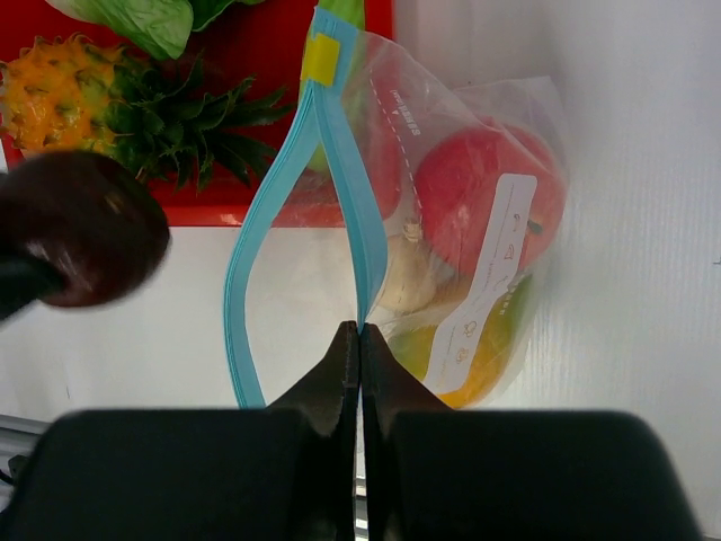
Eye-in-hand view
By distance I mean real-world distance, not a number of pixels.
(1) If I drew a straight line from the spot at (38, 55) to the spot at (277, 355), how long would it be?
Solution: Approx. 26.1 cm.
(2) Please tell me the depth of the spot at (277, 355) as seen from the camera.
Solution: Approx. 37.5 cm.
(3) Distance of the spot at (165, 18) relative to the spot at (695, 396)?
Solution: Approx. 39.8 cm.
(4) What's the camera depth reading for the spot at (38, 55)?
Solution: Approx. 26.6 cm.
